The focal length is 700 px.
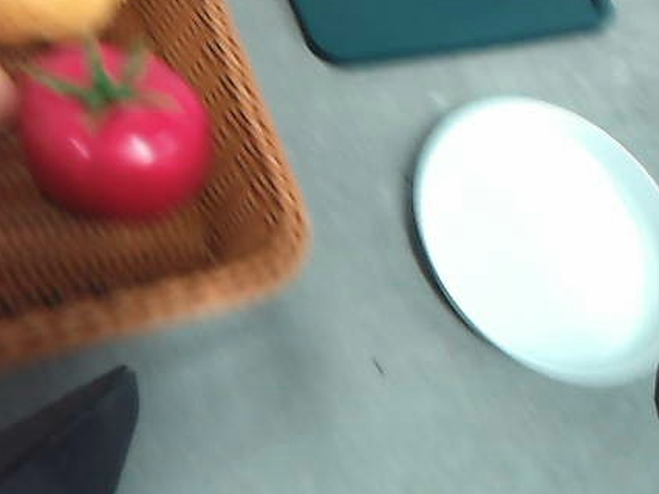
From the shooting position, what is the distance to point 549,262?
0.43m

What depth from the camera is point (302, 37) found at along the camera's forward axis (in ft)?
1.50

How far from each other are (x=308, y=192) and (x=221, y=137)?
2.74 inches

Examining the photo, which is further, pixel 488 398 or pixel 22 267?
pixel 488 398

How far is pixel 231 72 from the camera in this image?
1.148 feet

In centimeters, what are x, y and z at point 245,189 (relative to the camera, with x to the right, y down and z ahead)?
(-4.1, -2.8, 34.9)

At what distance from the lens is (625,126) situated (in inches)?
19.91

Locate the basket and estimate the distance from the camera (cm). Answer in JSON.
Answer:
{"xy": [228, 229], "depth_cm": 36.2}

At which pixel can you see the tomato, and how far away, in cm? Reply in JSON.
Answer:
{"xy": [113, 133], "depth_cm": 30.5}

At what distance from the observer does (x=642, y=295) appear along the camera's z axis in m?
0.44

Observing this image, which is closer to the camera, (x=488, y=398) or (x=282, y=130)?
(x=488, y=398)

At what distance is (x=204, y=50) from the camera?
366mm

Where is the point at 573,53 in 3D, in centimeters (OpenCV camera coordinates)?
(18.8, -15.0, 52.3)

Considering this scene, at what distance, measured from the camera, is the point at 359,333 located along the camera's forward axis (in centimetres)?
38.2

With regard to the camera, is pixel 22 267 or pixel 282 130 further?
pixel 282 130

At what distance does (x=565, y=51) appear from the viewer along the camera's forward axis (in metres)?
0.52

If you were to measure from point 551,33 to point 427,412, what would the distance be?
1.030 feet

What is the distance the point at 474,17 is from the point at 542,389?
0.27 metres

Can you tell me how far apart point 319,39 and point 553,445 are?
28.3 centimetres
